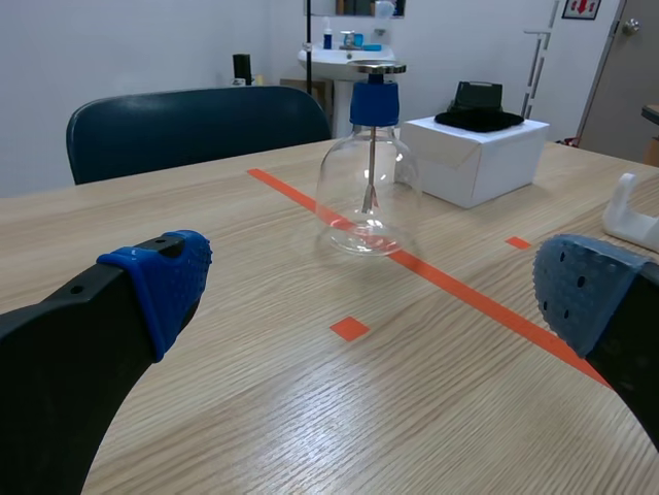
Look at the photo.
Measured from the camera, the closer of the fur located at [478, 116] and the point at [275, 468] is the point at [275, 468].
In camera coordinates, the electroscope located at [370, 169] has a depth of 13.0 in.
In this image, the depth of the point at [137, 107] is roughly 23.2 in.
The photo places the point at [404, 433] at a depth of 8.5 in.
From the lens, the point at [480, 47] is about 92.6 in away.
